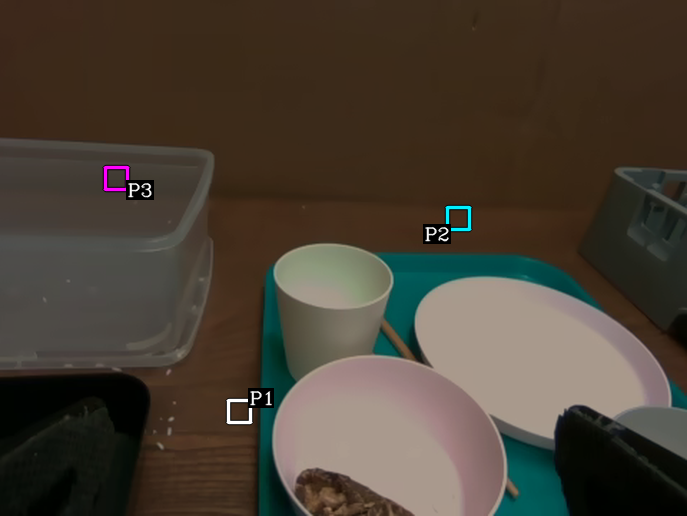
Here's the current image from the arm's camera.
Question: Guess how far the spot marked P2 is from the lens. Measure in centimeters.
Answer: 61.3 cm

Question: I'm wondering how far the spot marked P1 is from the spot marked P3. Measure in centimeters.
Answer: 25.5 cm

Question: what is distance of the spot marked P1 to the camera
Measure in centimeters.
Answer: 30.5 cm

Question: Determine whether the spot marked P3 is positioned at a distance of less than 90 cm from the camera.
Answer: yep

